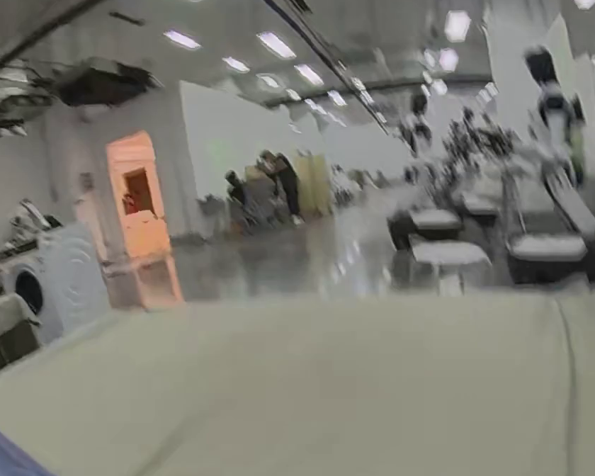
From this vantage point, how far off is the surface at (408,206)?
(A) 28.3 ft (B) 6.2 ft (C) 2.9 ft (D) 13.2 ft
(D) 13.2 ft
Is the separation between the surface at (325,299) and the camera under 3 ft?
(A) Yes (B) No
(B) No
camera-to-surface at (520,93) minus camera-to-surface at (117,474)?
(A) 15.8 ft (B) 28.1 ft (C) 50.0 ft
(A) 15.8 ft
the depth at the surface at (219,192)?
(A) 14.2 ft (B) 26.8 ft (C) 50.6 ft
(B) 26.8 ft
